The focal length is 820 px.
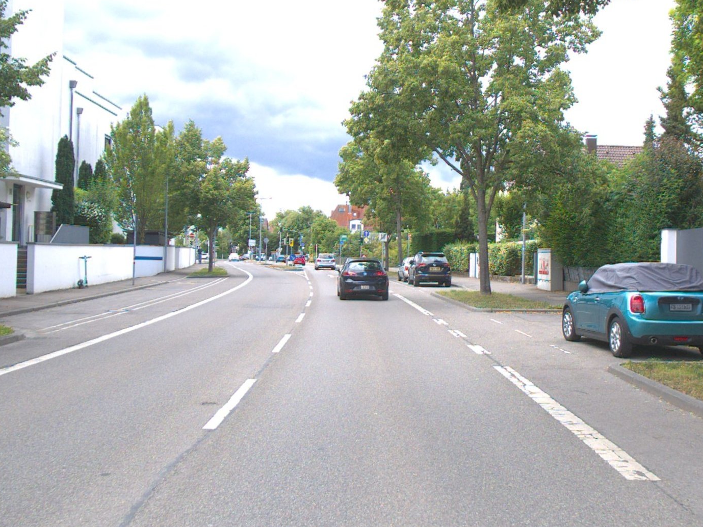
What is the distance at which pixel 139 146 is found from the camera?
2013 inches

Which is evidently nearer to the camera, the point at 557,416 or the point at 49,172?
the point at 557,416

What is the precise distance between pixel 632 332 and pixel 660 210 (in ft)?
38.9

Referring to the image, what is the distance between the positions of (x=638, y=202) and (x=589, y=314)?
10.5m

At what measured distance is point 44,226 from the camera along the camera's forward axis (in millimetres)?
34721

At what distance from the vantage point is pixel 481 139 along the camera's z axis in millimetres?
27811

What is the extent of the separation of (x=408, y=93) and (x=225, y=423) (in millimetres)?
18766

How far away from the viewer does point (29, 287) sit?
27.4 m

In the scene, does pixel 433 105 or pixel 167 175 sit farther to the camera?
pixel 167 175

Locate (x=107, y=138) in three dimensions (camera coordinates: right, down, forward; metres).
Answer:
(-16.82, -8.20, 57.73)

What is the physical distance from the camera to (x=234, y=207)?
178ft

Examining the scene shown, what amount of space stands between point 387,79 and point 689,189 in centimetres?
945

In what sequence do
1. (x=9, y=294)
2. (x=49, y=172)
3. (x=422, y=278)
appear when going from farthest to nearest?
(x=422, y=278)
(x=49, y=172)
(x=9, y=294)

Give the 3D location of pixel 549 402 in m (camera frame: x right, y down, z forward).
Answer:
(2.12, 1.42, 8.72)

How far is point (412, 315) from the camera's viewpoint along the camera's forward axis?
21525 millimetres

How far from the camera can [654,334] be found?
40.4 ft

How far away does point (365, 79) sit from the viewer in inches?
1012

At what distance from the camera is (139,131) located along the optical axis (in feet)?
171

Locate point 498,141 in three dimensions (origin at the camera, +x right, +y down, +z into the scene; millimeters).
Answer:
(4940, -3889, 27411)

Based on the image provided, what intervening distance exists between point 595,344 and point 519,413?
22.1 feet

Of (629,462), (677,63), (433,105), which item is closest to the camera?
(629,462)

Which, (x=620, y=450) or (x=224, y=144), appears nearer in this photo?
(x=620, y=450)

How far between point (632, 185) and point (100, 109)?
41.2 metres
